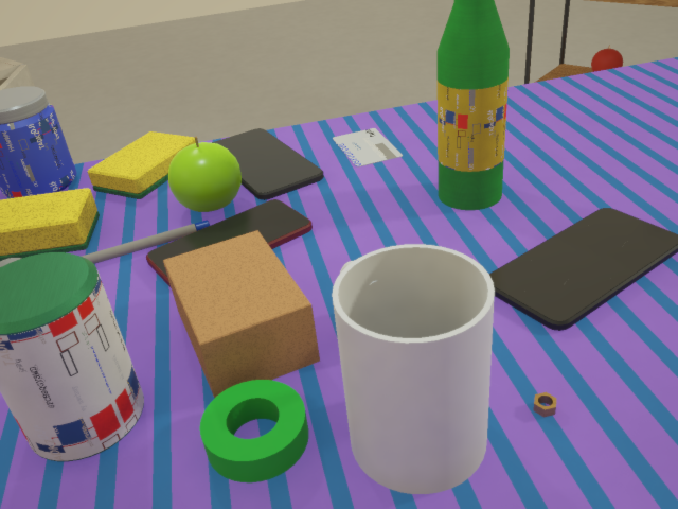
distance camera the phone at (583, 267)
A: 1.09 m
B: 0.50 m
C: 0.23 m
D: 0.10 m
B: 0.50 m
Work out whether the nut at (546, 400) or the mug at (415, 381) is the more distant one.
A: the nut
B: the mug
A: the nut
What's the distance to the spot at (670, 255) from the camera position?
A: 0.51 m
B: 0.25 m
A: 0.51 m
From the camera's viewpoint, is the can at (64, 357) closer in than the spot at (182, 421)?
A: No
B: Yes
B: Yes
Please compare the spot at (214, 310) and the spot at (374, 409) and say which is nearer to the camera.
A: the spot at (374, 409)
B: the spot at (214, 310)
A: the spot at (374, 409)
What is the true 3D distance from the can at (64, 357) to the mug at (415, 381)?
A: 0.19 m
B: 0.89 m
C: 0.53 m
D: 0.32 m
A: 0.19 m
